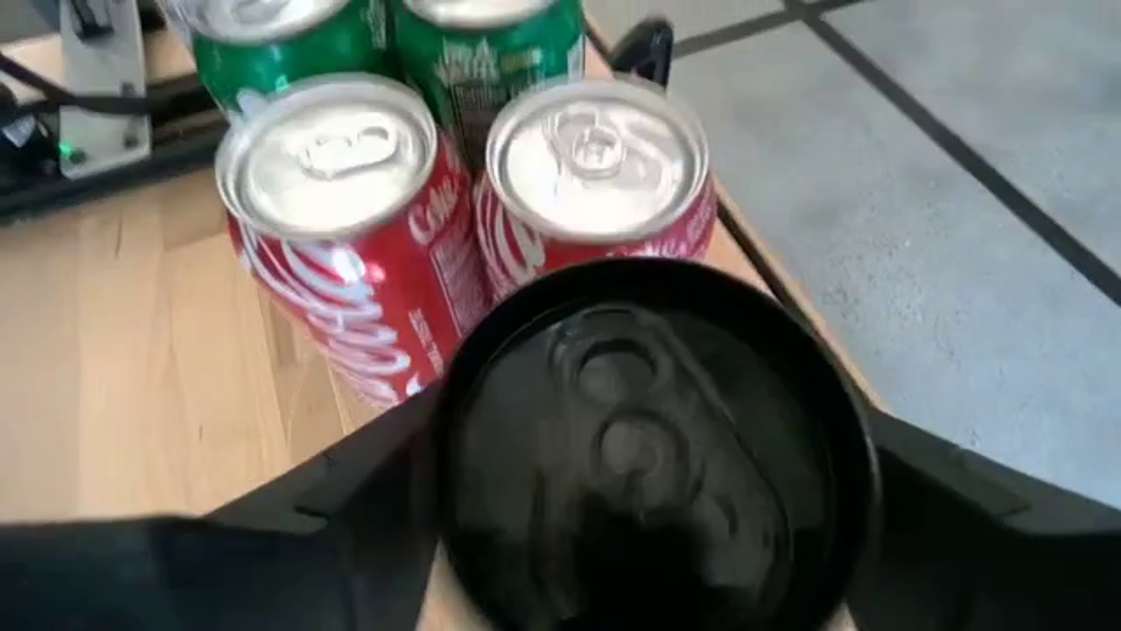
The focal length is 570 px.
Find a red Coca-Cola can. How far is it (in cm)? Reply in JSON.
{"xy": [344, 181], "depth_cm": 14.2}
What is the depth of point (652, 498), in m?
0.078
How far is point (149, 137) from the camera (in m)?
0.357
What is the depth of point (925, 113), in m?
1.652
